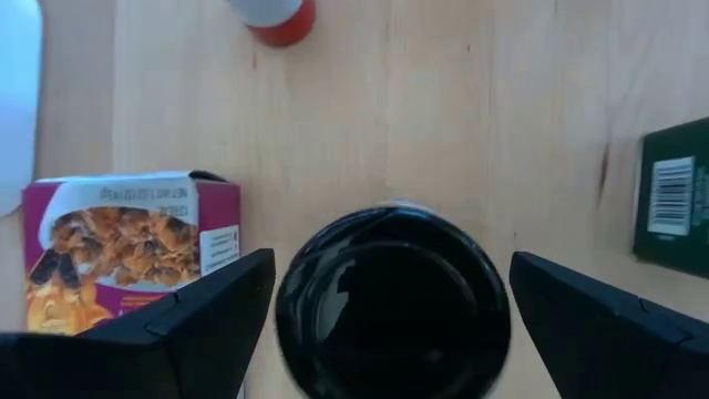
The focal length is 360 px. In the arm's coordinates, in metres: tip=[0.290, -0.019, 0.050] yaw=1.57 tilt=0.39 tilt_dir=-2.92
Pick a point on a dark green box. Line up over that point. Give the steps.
Dark green box: at (676, 200)
Spot straight below the gripper: (390, 265)
Gap right in the image ≈ 0.108 m
Gap up in the image ≈ 0.021 m
Image right, in the arm's axes = (cos(yaw), sin(yaw)) = (cos(1.57), sin(1.57)) = (0.001, 1.000)
Image up, in the arm's axes = (-sin(yaw), cos(yaw)) = (-1.000, 0.001)
Move = gap right × image right + gap up × image up = 0.108 × (0.001, 1.000) + 0.021 × (-1.000, 0.001) = (-0.021, 0.108) m
New position = tip + move = (0.290, -0.019) + (-0.021, 0.108) = (0.269, 0.089) m
Length of the move = √((-0.021)² + 0.108²) = 0.110 m
Lined up before moving (within 0.02 m)? 0.110 ≥ 0.02, so no
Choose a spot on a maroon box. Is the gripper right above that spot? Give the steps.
Maroon box: at (122, 249)
Spot straight below the gripper: (390, 265)
Gap right in the image ≈ -0.104 m
Gap up in the image ≈ 0.002 m
Image right, in the arm's axes = (cos(yaw), sin(yaw)) = (cos(1.57), sin(1.57)) = (0.001, 1.000)
Image up, in the arm's axes = (-sin(yaw), cos(yaw)) = (-1.000, 0.001)
Move = gap right × image right + gap up × image up = -0.104 × (0.001, 1.000) + 0.002 × (-1.000, 0.001) = (-0.002, -0.104) m
New position = tip + move = (0.290, -0.019) + (-0.002, -0.104) = (0.288, -0.123) m
Length of the move = √((-0.002)² + (-0.104)²) = 0.104 m
Lined up (within 0.02 m)? 0.104 ≥ 0.02, so no
